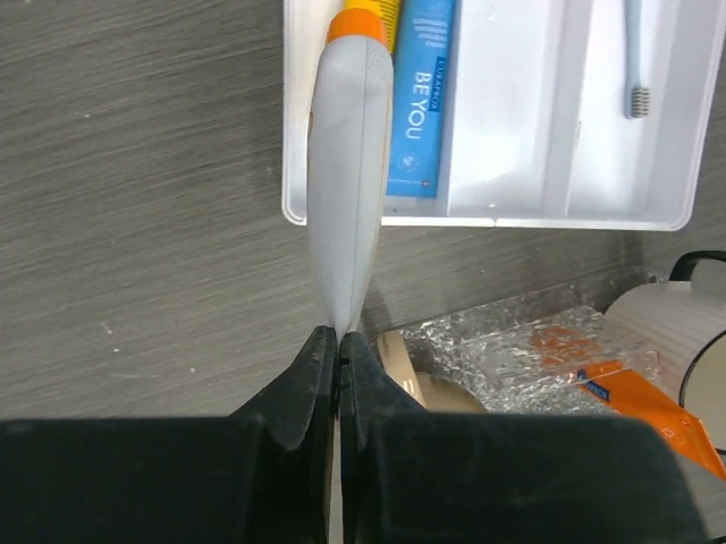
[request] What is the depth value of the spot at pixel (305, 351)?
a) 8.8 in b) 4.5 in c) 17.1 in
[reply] b
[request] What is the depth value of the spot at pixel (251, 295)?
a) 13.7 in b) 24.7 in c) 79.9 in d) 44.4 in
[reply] a
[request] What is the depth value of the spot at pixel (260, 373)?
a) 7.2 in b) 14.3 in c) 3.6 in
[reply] b
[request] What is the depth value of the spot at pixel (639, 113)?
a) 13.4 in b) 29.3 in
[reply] a
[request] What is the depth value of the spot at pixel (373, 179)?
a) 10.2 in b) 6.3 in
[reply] b
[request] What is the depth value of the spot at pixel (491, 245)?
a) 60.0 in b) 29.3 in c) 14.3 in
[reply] c
